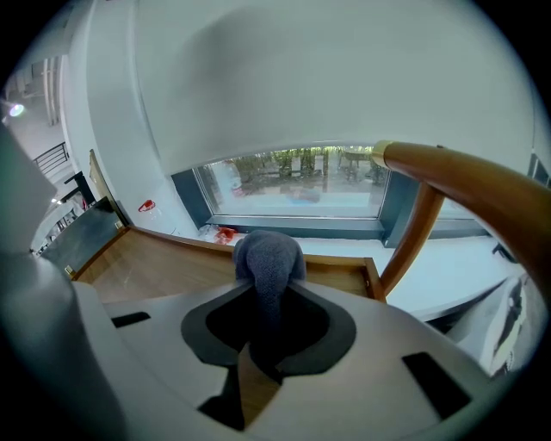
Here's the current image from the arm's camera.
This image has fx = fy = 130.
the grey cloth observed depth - 9.4cm.
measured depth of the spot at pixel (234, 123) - 27.1cm.
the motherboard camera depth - Not found.
